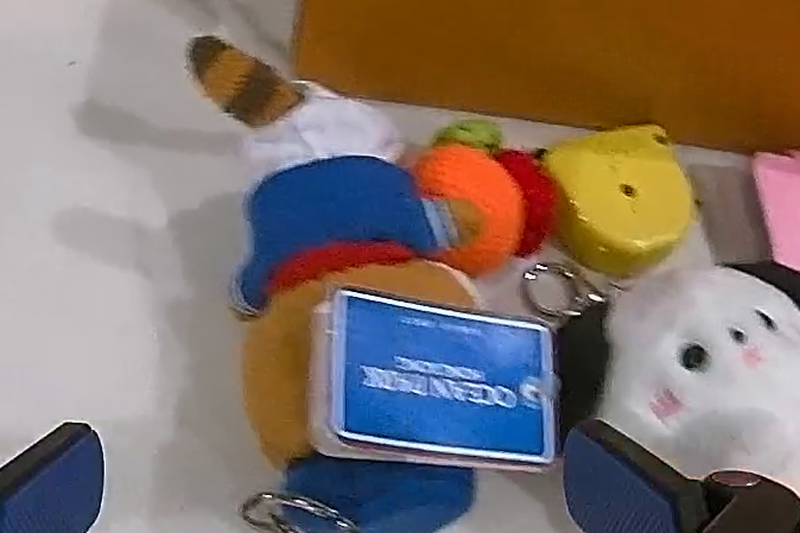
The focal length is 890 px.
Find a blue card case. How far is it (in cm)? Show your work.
Position in the image: (435, 387)
Edge pixels: (429, 464), (441, 307)
Size in the image = √((441 - 429)² + (464 - 307)²) = 157 px
Real size ≈ 3.5 cm
Depth = focal length × real size / size in the image = 890 × 3.5 / 157 = 19.8 cm
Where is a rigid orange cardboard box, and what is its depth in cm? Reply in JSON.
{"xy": [636, 1], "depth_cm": 23.7}
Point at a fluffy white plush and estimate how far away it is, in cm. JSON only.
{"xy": [708, 369], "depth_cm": 19.5}
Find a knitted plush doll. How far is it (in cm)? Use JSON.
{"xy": [340, 251], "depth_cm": 21.4}
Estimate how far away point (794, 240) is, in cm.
26.0
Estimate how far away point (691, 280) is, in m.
0.210
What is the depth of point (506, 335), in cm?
19.8
